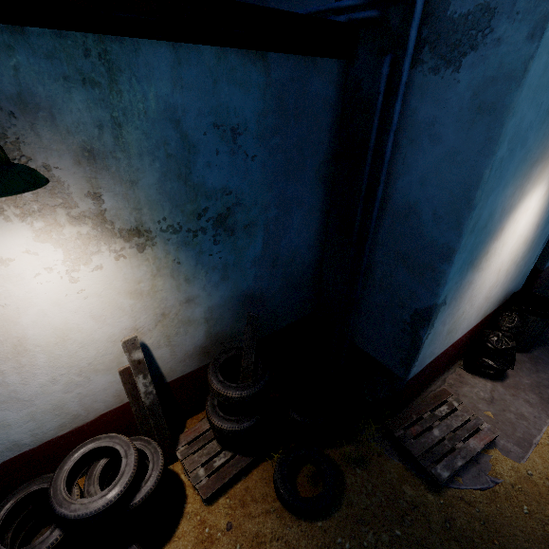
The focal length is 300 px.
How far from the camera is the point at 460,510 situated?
319cm

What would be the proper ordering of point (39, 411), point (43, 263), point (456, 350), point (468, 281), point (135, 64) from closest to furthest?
point (135, 64) → point (43, 263) → point (39, 411) → point (468, 281) → point (456, 350)

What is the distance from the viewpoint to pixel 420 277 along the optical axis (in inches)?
122

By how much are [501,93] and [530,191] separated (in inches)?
62.3

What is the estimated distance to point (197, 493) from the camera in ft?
10.7

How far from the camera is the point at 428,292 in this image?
10.1ft

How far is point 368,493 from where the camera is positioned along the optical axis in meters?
3.29

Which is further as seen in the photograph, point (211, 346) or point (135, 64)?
point (211, 346)

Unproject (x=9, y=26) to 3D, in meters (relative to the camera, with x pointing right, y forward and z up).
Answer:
(-1.43, 1.68, 1.34)

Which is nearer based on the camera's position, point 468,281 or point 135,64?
point 135,64

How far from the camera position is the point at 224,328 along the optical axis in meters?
3.67

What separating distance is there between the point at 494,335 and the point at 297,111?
4296mm

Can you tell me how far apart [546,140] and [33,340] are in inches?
190

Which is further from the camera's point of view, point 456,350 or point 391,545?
point 456,350

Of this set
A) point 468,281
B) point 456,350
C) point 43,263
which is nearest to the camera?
point 43,263

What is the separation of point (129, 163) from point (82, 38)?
73 cm

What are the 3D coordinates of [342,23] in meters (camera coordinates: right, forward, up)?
(0.61, 2.75, 2.24)

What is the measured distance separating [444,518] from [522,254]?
3.61m

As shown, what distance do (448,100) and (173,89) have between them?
2.14m

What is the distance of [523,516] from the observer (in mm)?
3169

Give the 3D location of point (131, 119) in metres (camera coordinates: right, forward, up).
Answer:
(-1.02, 2.19, 1.10)

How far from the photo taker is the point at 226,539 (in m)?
2.93

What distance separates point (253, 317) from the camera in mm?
3281
